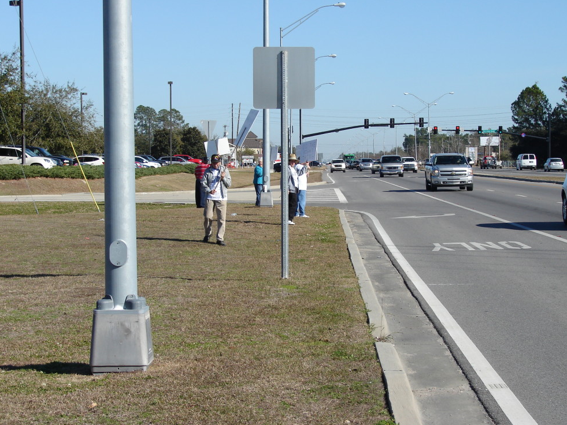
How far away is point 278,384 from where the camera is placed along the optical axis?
484cm

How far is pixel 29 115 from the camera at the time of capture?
137 feet

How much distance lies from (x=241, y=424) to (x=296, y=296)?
3911 millimetres

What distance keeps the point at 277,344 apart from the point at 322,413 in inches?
63.8

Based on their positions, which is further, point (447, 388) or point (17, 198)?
point (17, 198)

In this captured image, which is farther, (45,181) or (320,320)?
(45,181)

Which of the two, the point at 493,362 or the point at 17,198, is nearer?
the point at 493,362

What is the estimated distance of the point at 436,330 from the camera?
22.6 feet

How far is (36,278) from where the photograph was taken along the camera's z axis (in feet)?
30.0

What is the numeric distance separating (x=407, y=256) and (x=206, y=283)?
4793 millimetres

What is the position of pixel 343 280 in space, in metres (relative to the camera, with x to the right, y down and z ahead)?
(0.84, 0.95, 9.10)

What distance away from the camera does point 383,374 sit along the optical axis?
509 centimetres

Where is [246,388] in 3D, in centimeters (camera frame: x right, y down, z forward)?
(-27, 128, 475)

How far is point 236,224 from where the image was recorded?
16795 mm

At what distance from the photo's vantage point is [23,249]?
40.0 ft

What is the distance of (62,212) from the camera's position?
22700 mm

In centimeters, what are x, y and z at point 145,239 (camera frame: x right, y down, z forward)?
(-286, 57, 1361)

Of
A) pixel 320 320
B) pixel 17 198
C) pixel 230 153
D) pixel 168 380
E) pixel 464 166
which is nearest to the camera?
pixel 168 380

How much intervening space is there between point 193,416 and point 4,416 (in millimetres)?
1201

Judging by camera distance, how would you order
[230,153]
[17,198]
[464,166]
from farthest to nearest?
1. [464,166]
2. [17,198]
3. [230,153]

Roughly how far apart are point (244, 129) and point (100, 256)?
6.95 m

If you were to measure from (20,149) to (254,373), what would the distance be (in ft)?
134

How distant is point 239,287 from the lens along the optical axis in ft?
27.9
